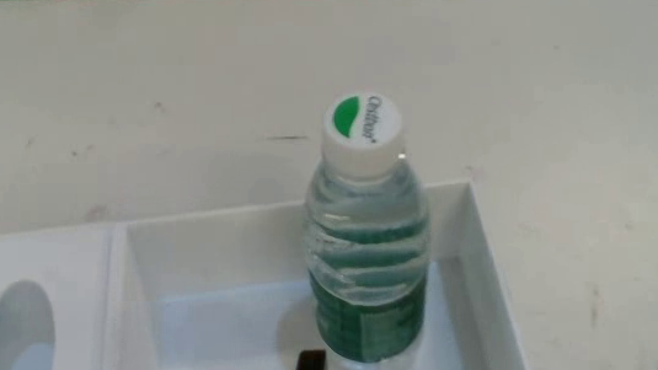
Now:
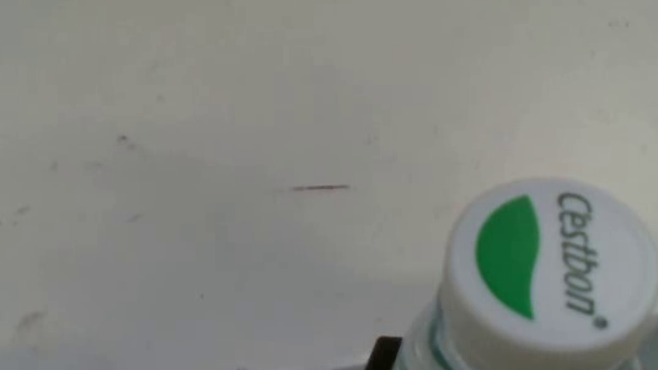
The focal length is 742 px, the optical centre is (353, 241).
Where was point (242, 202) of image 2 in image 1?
[235, 145]
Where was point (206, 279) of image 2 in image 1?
[208, 190]
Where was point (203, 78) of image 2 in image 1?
[212, 67]
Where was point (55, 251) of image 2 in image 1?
[112, 171]
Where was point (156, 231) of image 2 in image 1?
[178, 161]
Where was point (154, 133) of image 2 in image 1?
[178, 101]
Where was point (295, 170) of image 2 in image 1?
[271, 126]
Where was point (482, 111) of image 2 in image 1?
[398, 92]
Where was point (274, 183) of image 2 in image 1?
[256, 134]
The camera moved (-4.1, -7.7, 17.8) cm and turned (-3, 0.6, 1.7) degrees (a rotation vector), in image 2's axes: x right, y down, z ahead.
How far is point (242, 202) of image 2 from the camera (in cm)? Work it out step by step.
Match in image 1: (235, 145)
Lens distortion: small
With the camera's turn undone = (235, 145) rotated by (3, -0.6, -1.7) degrees = (223, 109)
Parallax in y = 109 − 202 = -93 px
Pixels from centre = 109 − 241 = -132 px
Depth = (focal length × move down − pixels from centre × move ahead) / parallax = (742 × (-7.7) − (-132) × 17.8) / (-93) = (-5713.4 − (-2349.6)) / (-93) = -3363.8 / (-93) = 36.2 cm
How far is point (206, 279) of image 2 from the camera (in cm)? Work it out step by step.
Match in image 1: (208, 190)
Lens distortion: small
With the camera's turn undone = (208, 190) rotated by (3, -0.6, -1.7) degrees = (197, 155)
Parallax in y = 155 − 279 = -124 px
Pixels from centre = 155 − 241 = -86 px
Depth = (focal length × move down − pixels from centre × move ahead) / parallax = (742 × (-7.7) − (-86) × 17.8) / (-124) = (-5713.4 − (-1530.8)) / (-124) = -4182.6 / (-124) = 33.7 cm
